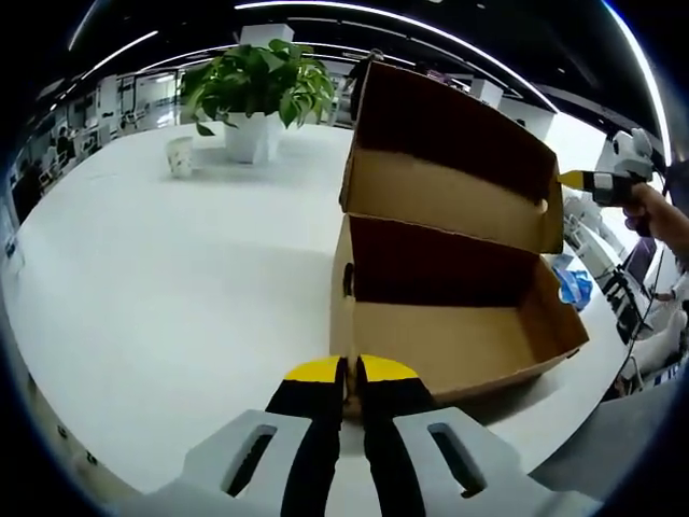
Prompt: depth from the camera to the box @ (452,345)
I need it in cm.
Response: Maybe 20.9cm.

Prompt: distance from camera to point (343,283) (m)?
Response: 0.144m from the camera.

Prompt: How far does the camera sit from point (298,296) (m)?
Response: It's 0.238m away.

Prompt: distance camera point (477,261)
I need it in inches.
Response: The camera is 9.1in from point (477,261).

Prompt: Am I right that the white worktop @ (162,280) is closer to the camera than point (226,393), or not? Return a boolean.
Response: False

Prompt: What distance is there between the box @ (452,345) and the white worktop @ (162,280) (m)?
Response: It comes to 0.340m.

